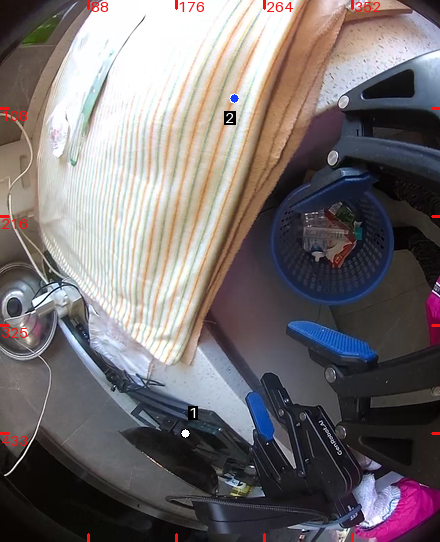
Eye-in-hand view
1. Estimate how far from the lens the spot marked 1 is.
0.365 m.
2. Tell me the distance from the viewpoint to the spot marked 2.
0.099 m.
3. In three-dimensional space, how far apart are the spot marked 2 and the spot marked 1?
0.569 m.
